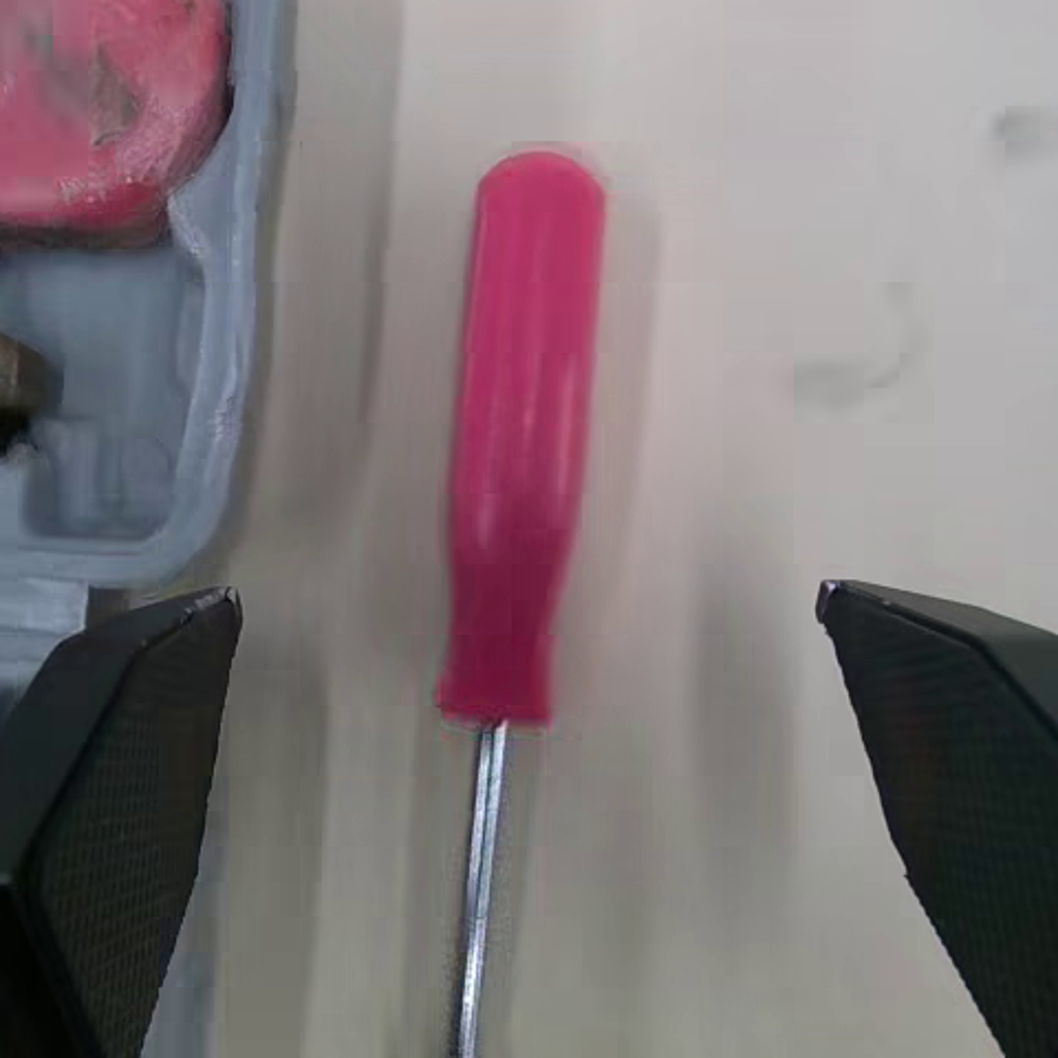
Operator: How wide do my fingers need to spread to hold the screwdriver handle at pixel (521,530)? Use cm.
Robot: Roughly 2.0 cm
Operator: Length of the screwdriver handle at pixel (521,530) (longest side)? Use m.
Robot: Roughly 0.086 m
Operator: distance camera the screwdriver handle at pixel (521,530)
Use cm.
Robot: Roughly 12.8 cm
